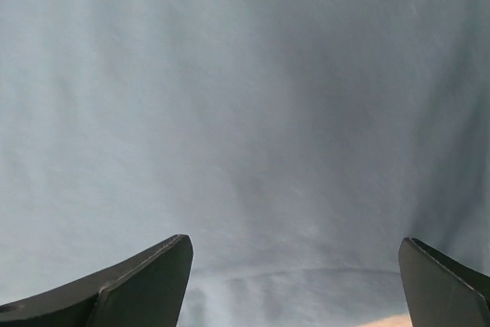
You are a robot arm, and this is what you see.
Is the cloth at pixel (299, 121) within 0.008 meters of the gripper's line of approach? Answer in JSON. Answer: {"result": false}
